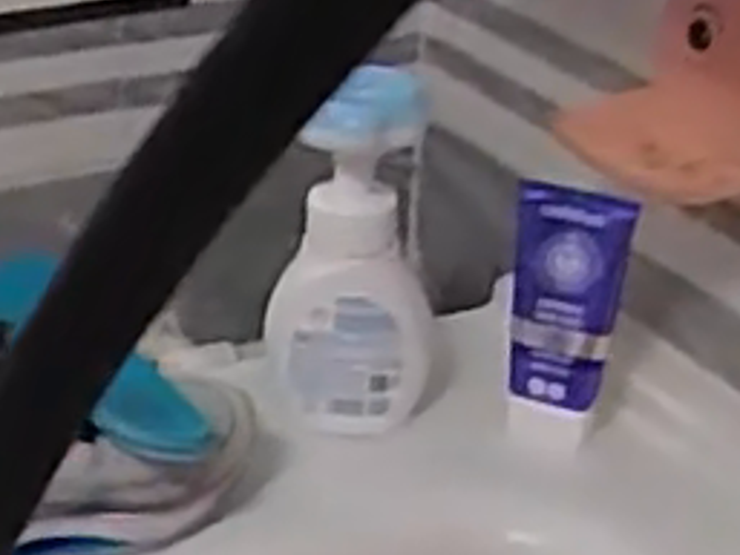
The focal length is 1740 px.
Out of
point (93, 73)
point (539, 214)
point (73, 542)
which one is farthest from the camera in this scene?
point (93, 73)

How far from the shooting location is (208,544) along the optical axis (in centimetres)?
85.3

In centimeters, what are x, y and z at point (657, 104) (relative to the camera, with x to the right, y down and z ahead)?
(14.9, -8.9, 94.0)

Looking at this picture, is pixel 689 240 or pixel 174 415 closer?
pixel 174 415

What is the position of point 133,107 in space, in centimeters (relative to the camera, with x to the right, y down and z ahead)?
(-15.1, -10.9, 112.1)

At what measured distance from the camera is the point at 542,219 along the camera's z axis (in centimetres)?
91.0

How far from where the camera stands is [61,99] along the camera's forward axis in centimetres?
107.0

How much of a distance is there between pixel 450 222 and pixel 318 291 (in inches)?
12.70

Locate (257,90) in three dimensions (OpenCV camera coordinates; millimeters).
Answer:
(-5, -8, 77)

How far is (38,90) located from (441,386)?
0.31m

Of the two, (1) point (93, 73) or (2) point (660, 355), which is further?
(1) point (93, 73)

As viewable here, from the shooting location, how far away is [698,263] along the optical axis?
0.96m

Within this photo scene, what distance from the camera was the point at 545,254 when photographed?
91.1 cm

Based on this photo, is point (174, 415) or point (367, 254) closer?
point (174, 415)

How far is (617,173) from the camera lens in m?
0.90

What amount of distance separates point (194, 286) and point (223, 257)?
39mm

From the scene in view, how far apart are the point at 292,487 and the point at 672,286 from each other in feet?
0.78

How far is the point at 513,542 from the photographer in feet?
2.90

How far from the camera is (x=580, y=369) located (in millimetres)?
925

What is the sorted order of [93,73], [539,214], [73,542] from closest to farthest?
1. [73,542]
2. [539,214]
3. [93,73]

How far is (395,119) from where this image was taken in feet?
2.96

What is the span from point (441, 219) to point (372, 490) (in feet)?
1.12

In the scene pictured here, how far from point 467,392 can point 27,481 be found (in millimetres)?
870
